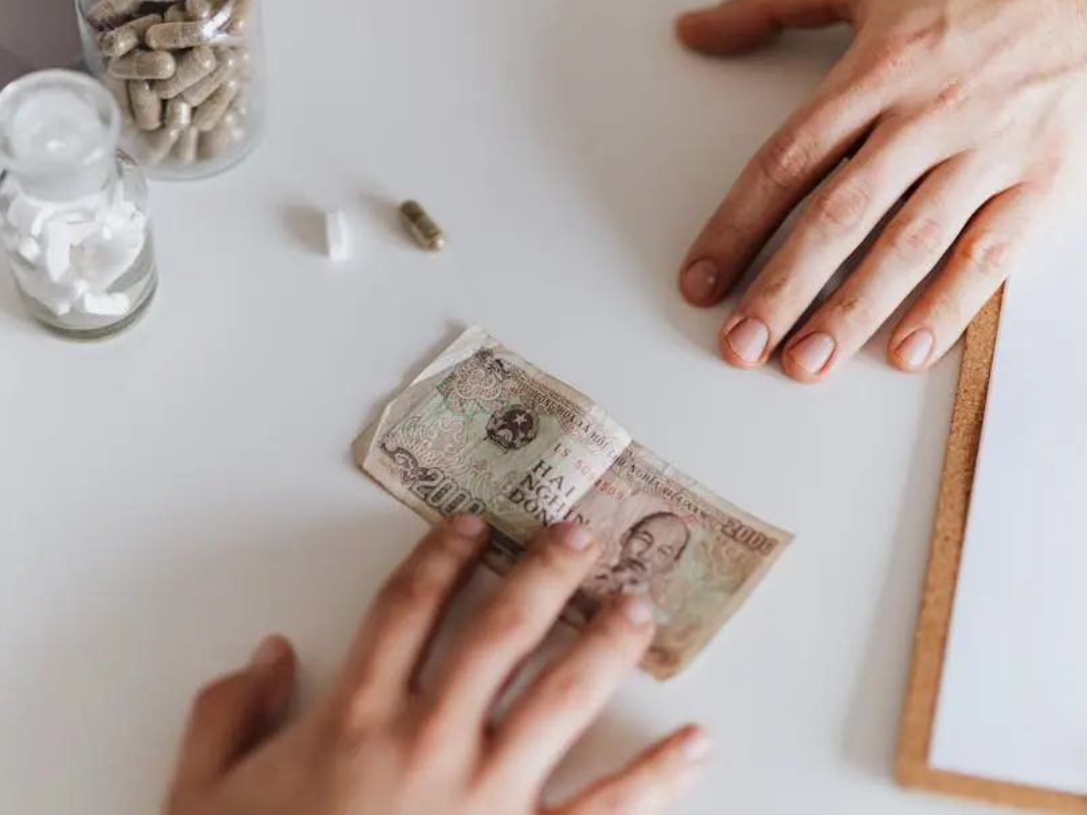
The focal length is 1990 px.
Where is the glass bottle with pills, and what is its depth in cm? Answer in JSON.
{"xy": [70, 204], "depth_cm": 64.1}
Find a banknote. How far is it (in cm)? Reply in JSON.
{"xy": [569, 477], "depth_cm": 65.1}
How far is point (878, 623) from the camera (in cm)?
63.2
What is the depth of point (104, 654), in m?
0.621
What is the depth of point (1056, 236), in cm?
70.6
